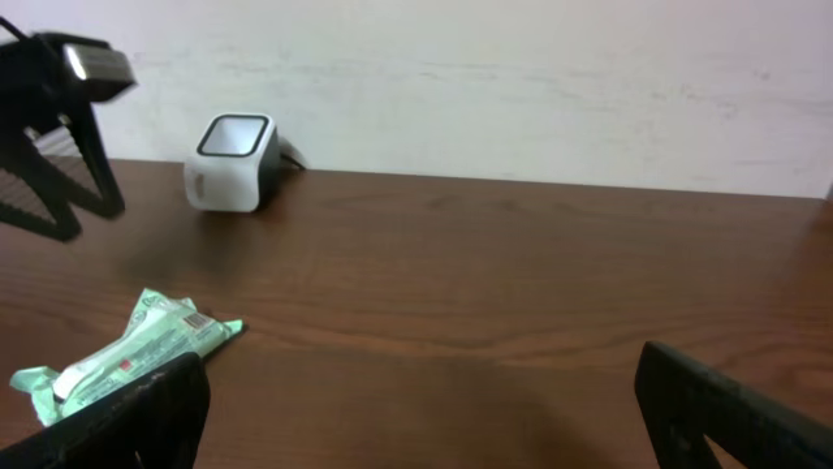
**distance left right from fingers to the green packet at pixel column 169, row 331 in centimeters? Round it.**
17 left

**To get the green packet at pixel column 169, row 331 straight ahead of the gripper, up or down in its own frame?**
down

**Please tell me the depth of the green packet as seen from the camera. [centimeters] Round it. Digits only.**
29

